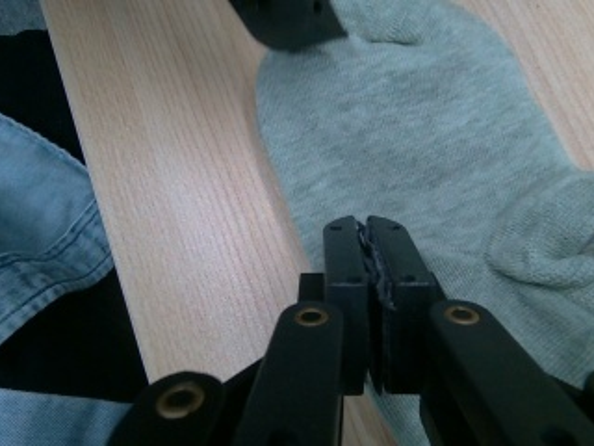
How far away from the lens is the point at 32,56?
0.232 metres

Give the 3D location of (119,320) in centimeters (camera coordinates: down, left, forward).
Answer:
(4.5, 8.2, 19.3)

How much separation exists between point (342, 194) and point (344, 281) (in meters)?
0.054

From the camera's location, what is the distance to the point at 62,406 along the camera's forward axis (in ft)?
0.559

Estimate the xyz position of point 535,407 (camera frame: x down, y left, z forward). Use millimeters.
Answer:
(21, -27, 43)

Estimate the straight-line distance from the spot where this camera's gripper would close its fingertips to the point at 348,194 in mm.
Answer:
16

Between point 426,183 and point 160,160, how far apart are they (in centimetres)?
8.3

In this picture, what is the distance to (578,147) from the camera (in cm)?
11.3

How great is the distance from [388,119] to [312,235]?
41mm

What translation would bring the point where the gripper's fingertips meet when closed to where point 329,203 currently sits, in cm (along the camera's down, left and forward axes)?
(-1.2, 0.7, 0.8)

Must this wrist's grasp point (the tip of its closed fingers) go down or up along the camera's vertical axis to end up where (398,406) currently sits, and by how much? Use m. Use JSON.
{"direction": "down", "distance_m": 0.037}

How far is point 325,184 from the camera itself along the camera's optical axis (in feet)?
0.395

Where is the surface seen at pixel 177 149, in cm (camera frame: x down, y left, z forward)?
(-2.3, 3.8, 13.2)

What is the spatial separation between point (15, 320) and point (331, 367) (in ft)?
0.571

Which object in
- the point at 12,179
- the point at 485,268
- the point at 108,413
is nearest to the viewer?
the point at 485,268

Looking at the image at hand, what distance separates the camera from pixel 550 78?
0.119m

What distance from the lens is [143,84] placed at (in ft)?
0.457

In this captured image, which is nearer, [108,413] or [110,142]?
[110,142]

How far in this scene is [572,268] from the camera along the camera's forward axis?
0.100 metres

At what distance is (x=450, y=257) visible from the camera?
101mm

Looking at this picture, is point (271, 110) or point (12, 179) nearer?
point (271, 110)

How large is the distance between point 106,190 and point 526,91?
134 mm

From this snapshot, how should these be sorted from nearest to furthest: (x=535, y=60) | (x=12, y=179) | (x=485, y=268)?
(x=485, y=268) < (x=535, y=60) < (x=12, y=179)

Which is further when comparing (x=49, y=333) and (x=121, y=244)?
(x=49, y=333)

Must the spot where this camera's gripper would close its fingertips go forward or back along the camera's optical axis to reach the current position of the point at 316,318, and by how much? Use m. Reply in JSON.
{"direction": "back", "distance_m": 0.049}

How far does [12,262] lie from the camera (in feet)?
0.614

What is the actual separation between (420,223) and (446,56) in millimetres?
55
